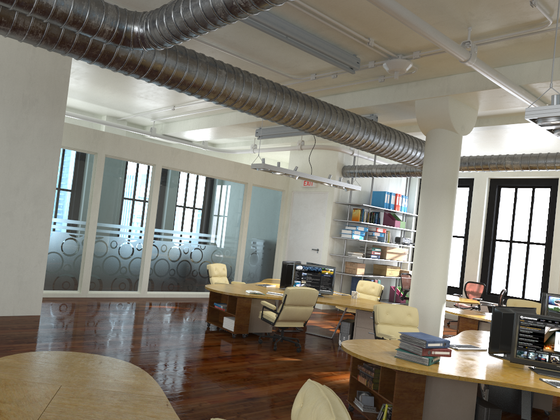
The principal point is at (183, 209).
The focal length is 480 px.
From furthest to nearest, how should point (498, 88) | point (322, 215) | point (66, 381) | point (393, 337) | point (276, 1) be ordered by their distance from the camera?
point (322, 215) > point (498, 88) > point (393, 337) > point (276, 1) > point (66, 381)

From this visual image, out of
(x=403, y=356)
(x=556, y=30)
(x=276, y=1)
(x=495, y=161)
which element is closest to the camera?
(x=276, y=1)

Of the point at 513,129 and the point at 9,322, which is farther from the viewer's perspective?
the point at 513,129

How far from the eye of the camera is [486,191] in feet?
43.0

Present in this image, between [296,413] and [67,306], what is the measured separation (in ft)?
23.0

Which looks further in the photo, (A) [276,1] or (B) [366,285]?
(B) [366,285]

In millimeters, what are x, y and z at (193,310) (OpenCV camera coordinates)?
(211, 2089, 10041)

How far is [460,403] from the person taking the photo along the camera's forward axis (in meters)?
4.54

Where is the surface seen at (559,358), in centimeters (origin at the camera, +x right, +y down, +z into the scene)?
(362, 143, 467)

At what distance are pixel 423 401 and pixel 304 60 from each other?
4.98 metres

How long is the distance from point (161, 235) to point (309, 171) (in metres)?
4.70

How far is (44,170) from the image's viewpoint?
791 centimetres

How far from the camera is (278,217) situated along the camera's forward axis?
44.8 ft

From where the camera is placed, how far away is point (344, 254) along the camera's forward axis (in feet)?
41.2

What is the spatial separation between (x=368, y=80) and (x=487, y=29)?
86.7 inches

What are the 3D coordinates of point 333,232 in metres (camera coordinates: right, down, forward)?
(3.91, 0.57, 12.58)

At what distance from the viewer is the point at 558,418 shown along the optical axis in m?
5.75

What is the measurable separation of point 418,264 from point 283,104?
136 inches

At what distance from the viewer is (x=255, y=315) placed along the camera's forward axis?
824 cm

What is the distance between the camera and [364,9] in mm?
5531

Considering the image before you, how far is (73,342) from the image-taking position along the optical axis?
6568 mm

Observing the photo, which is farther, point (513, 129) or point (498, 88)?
point (513, 129)

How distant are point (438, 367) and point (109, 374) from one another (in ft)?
10.1
